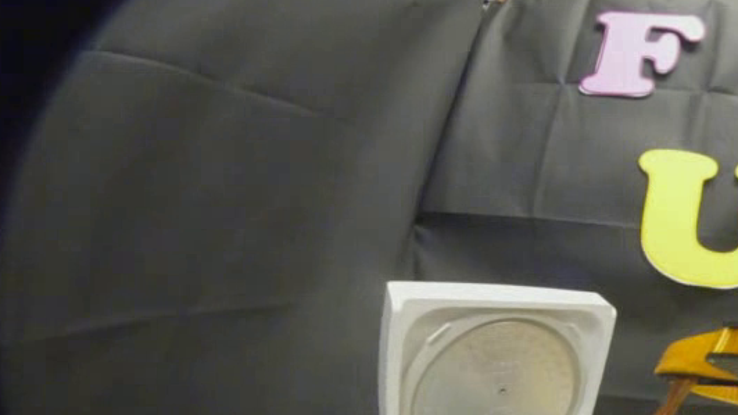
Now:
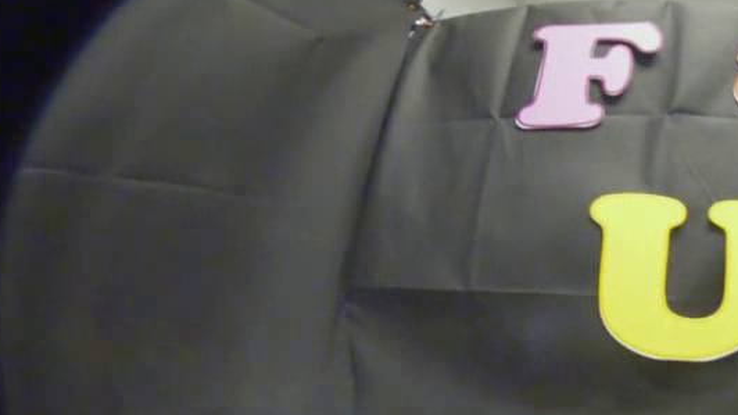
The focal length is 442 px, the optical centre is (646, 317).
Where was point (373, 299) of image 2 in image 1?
[442, 221]
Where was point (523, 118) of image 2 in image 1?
[586, 85]
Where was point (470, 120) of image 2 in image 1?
[539, 83]
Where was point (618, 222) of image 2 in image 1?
[661, 172]
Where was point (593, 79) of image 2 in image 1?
[646, 59]
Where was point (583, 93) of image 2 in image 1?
[637, 70]
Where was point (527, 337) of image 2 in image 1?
[578, 260]
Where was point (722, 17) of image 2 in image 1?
out of view
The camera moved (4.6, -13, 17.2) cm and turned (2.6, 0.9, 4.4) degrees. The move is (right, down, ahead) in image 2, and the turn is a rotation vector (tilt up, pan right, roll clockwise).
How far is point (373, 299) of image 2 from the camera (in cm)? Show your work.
Same point in image 1: (442, 221)
Lens distortion: too large to triangulate
Estimated depth ≈ 79.9 cm
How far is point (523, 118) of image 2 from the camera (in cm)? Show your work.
Same point in image 1: (586, 85)
Lens distortion: too large to triangulate
Estimated depth ≈ 84.1 cm
